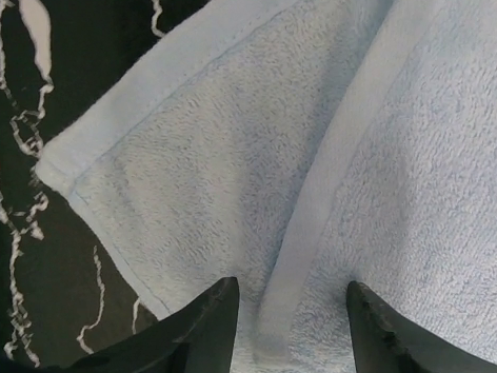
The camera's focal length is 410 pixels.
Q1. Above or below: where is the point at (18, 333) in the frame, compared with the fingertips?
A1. below

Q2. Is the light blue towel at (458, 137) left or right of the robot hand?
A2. right

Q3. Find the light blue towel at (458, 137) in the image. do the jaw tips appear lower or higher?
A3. lower

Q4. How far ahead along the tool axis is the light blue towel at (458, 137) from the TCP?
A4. about 1.1 in

